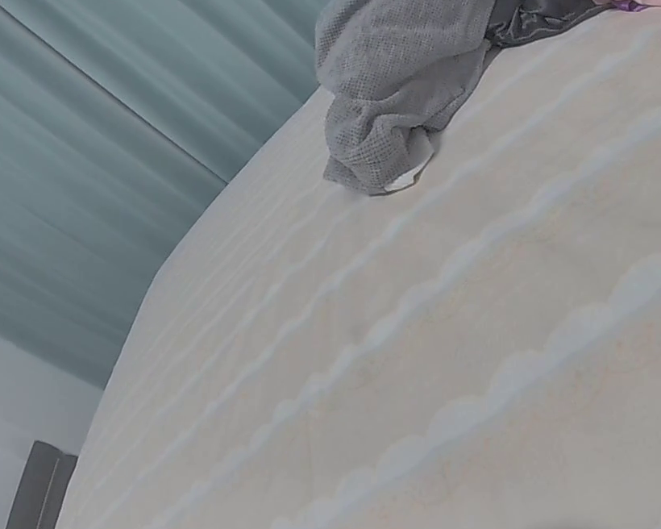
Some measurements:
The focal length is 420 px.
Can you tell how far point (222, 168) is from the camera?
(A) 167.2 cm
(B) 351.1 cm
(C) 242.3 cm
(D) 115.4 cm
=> (A) 167.2 cm
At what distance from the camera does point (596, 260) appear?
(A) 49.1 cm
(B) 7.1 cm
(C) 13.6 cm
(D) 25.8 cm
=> (C) 13.6 cm
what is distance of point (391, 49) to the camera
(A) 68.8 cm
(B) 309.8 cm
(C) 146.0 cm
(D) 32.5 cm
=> (D) 32.5 cm
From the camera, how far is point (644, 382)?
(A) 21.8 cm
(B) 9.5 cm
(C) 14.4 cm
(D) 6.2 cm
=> (B) 9.5 cm
